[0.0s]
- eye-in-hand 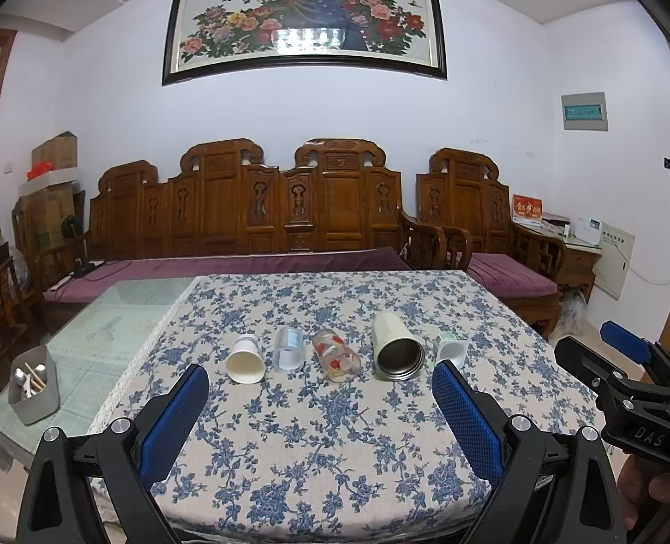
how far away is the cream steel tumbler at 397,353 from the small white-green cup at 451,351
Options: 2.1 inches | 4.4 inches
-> 4.4 inches
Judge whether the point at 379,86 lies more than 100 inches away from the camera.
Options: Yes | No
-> No
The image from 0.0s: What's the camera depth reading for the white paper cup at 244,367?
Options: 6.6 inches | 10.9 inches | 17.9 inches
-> 17.9 inches
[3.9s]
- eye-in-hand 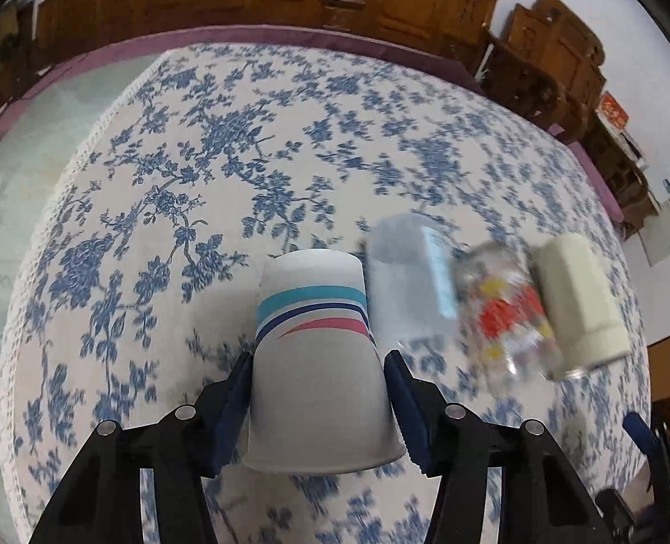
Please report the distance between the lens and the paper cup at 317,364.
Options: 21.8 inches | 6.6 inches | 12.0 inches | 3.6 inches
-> 3.6 inches
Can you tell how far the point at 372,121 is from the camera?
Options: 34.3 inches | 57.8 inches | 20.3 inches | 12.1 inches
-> 12.1 inches
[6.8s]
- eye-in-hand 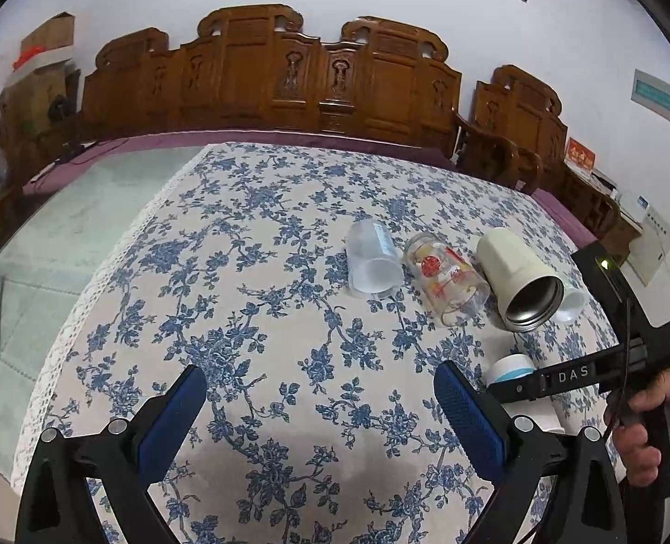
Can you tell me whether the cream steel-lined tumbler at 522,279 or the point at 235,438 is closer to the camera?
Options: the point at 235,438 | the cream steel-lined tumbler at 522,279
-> the point at 235,438
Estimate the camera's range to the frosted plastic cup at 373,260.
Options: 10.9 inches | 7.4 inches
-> 10.9 inches
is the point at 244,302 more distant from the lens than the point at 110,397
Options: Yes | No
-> Yes
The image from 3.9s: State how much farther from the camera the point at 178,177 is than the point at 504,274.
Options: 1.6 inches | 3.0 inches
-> 1.6 inches
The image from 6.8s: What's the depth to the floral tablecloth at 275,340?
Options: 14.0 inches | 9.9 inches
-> 9.9 inches
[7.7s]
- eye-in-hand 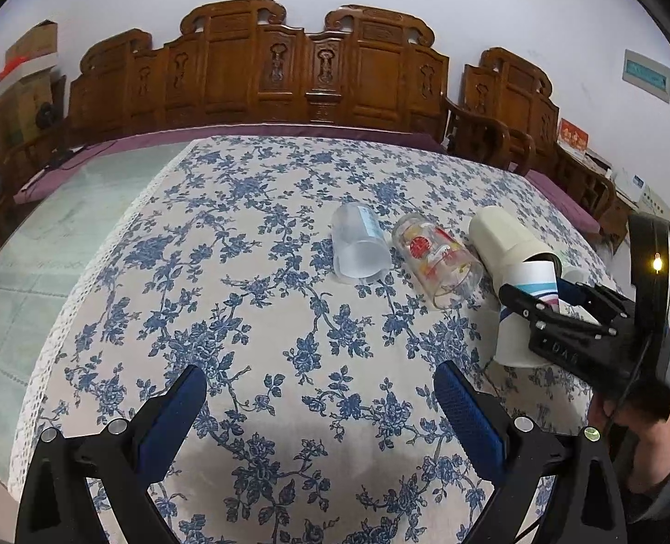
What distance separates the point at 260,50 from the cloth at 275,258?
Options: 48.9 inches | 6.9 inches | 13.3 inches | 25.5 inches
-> 48.9 inches
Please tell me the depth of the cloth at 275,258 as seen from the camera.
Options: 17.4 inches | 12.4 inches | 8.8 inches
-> 12.4 inches
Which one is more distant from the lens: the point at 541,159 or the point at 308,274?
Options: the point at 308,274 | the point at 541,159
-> the point at 541,159
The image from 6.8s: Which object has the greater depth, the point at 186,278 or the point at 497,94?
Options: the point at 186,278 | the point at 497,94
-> the point at 497,94
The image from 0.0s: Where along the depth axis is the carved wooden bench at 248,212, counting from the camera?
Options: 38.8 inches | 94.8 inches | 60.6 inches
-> 60.6 inches
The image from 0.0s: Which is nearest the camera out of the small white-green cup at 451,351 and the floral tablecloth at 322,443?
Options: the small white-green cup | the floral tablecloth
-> the floral tablecloth
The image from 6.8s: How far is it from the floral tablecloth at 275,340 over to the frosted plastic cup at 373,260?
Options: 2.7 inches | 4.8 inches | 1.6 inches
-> 4.8 inches
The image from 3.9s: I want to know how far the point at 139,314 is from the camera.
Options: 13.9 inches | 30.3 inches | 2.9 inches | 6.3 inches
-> 6.3 inches
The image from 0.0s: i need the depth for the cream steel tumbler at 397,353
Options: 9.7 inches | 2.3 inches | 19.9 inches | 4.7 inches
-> 19.9 inches
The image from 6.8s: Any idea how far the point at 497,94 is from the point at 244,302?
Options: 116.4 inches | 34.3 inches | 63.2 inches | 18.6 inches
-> 63.2 inches
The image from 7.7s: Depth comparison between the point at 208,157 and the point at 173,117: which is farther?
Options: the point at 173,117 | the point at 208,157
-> the point at 173,117
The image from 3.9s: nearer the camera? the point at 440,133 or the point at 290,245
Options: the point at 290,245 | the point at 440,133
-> the point at 290,245
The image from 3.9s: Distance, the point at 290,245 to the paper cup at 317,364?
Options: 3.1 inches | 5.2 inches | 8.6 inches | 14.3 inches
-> 5.2 inches
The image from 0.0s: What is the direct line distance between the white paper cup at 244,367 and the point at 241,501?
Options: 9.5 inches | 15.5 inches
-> 9.5 inches
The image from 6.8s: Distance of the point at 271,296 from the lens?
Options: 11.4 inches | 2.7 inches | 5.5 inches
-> 11.4 inches
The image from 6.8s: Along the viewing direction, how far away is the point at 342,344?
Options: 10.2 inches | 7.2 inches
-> 10.2 inches
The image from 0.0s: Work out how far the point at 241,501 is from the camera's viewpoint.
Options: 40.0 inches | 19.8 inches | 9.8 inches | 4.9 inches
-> 9.8 inches
